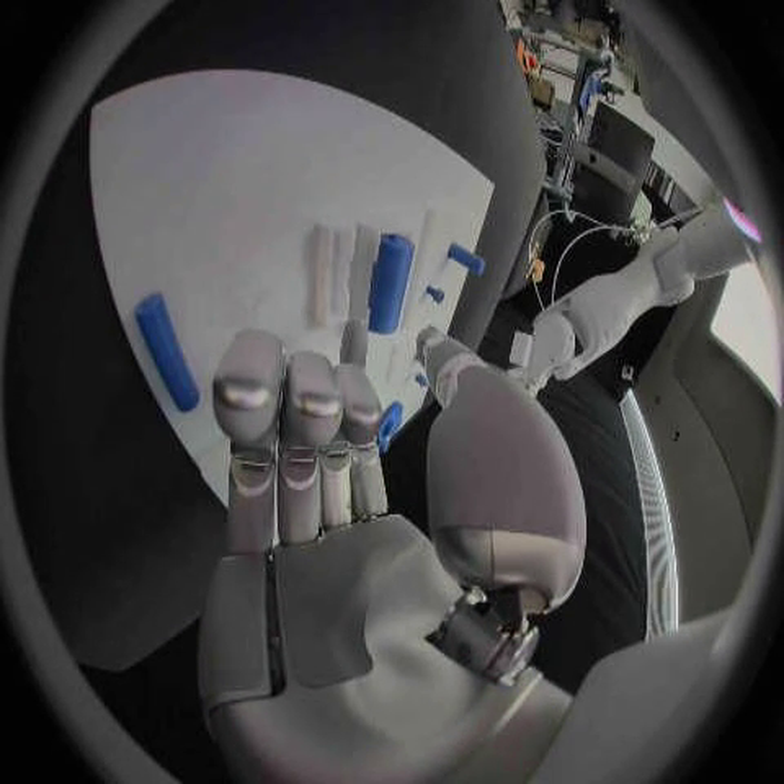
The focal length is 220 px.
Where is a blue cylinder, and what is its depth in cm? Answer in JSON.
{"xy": [396, 253], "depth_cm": 13.4}
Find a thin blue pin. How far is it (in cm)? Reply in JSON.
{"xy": [472, 262], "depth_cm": 21.1}
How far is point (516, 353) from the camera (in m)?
0.351
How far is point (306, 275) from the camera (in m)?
0.124
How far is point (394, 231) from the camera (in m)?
0.158
